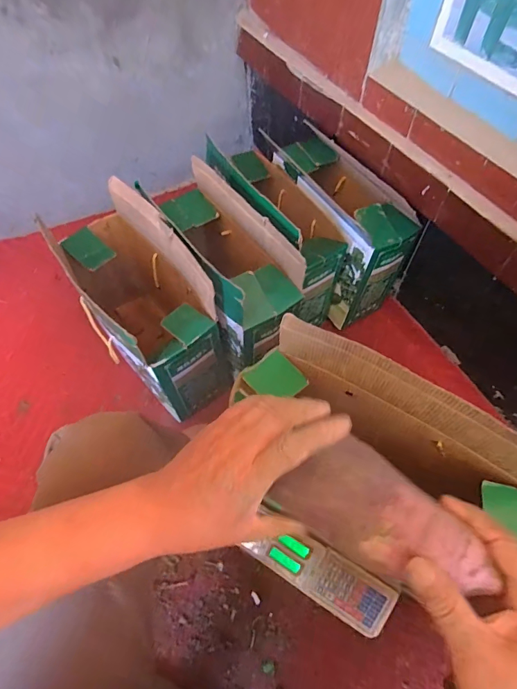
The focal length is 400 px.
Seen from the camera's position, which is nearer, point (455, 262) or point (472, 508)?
point (472, 508)

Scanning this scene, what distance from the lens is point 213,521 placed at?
276mm

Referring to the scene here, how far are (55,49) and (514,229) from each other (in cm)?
95.9

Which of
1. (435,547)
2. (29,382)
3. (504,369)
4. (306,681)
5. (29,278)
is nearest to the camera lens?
(435,547)

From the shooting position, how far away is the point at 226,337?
2.504 ft

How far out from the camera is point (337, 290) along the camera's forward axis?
89.8 centimetres

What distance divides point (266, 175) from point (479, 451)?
707 millimetres

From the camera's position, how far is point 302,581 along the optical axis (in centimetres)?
68.3

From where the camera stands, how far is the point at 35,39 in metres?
0.817

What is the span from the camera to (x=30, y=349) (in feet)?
3.120

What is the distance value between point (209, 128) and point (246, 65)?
0.602 feet

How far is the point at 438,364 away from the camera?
2.999 feet

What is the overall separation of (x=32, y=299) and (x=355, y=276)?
779 mm

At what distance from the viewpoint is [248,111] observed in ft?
3.771

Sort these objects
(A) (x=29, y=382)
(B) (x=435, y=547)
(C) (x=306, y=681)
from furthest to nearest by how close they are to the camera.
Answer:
1. (A) (x=29, y=382)
2. (C) (x=306, y=681)
3. (B) (x=435, y=547)

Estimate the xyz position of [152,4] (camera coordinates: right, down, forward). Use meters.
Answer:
(-0.231, -0.739, 0.875)

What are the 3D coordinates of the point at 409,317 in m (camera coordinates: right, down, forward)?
(0.352, -0.062, 0.940)

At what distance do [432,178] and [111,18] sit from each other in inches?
29.68

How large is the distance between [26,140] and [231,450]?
3.342 ft

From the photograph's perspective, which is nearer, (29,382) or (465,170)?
(465,170)

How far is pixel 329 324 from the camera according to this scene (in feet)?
3.208

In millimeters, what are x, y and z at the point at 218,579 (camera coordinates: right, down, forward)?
(-71, 417, 713)

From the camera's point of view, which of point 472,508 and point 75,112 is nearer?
point 472,508
